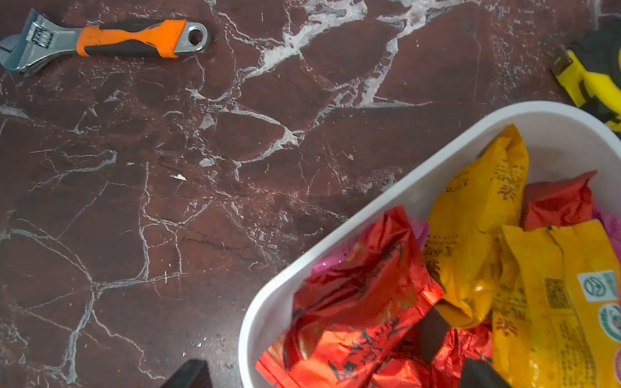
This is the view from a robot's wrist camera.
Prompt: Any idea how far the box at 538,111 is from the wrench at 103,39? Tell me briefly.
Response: That's roughly 33.1 cm.

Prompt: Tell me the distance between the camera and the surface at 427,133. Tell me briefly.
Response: Close to 23.8 cm.

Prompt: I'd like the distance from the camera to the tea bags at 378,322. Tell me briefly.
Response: I'd say 17.1 cm.

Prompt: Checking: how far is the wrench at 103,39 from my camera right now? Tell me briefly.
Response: Roughly 28.3 cm.

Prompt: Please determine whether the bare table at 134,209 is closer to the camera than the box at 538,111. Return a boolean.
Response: False

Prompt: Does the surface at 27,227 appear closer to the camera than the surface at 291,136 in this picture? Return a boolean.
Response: False

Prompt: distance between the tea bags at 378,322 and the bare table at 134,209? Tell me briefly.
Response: My estimate is 22.5 cm.

